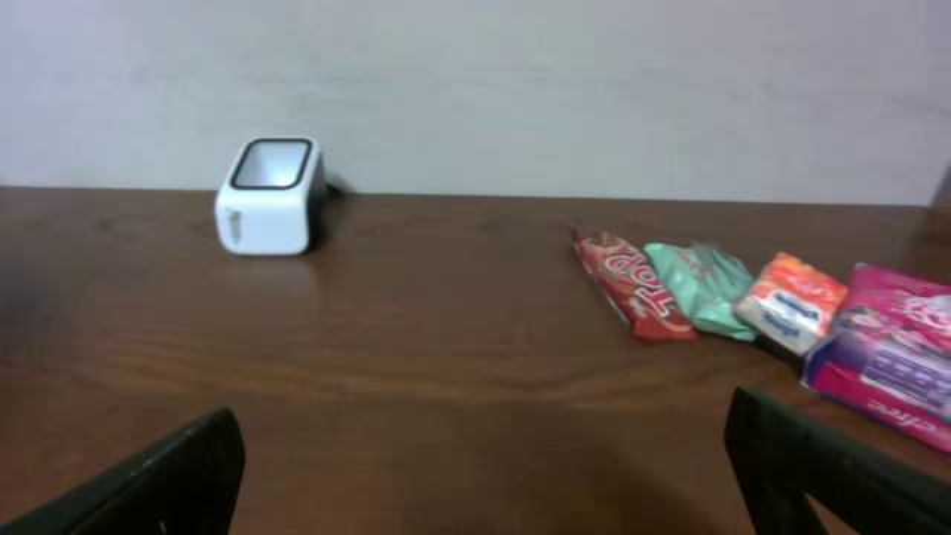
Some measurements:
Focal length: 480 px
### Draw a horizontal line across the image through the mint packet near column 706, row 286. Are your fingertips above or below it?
below

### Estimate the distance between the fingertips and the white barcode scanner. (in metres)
0.421 meters

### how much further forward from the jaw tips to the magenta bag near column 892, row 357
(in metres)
0.170 meters

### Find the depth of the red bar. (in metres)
0.406 meters

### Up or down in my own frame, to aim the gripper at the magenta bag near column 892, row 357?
down

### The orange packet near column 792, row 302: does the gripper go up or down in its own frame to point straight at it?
down

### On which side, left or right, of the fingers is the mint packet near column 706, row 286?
right

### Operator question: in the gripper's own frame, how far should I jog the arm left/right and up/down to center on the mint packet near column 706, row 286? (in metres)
0.189 meters right, then 0.106 meters down

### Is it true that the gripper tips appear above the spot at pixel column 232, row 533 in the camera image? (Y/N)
Y

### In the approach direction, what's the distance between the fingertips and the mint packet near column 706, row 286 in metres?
0.278 meters

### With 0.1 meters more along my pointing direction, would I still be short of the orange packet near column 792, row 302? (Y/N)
Y

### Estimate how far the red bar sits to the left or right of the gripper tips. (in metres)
0.134 meters right

